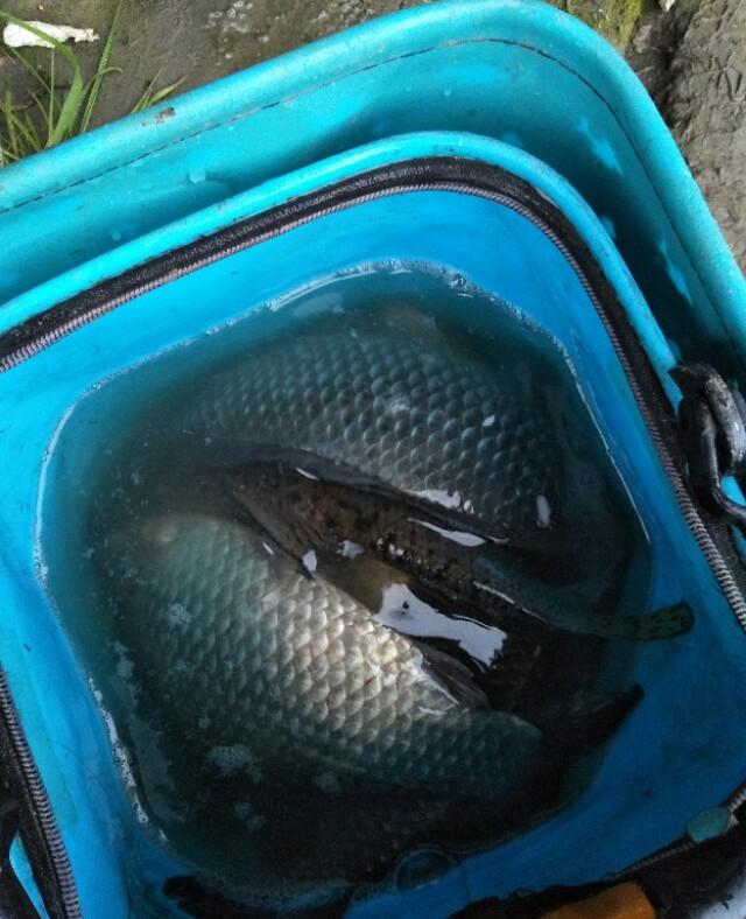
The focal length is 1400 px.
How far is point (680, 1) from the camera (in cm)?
67.1
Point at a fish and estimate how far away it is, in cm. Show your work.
Location: (308, 716)
Edge pixels: (98, 562), (513, 828)
Span in pixels = sqrt((513 - 98)^2 + (828 - 562)^2) = 493 px
Real span ≈ 21.0 cm
Depth = focal length * real span / span in pixels = 1400 * 21.0 / 493 = 59.6 cm
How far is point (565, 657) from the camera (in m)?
0.602
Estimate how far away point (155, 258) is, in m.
0.527
